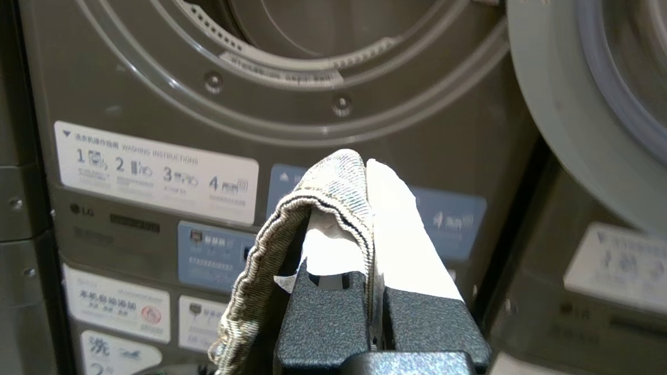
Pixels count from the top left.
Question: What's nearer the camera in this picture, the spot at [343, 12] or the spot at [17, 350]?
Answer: the spot at [17, 350]

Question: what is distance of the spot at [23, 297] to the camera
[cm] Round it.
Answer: 64 centimetres

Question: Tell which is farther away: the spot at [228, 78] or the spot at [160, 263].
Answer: the spot at [160, 263]

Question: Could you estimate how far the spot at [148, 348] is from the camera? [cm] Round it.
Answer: 63 centimetres

